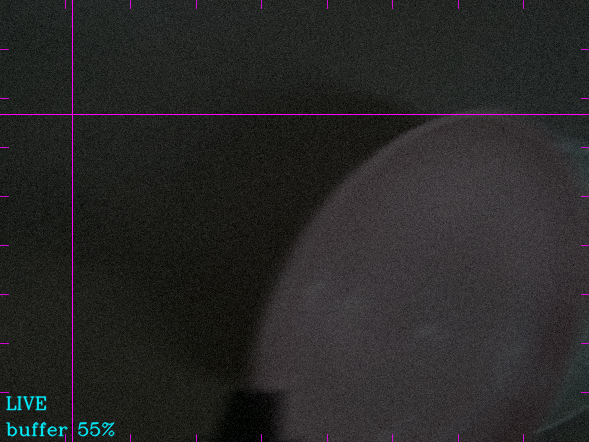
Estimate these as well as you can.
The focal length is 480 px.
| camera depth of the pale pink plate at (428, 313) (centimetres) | 20 |
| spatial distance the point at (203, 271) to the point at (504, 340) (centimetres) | 17 |
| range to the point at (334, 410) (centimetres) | 19 |
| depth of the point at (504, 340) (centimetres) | 21 |
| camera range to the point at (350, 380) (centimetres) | 19 |
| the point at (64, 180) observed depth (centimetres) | 27 |
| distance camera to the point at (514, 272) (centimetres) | 20 |
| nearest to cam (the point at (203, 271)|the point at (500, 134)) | point at (500, 134) |
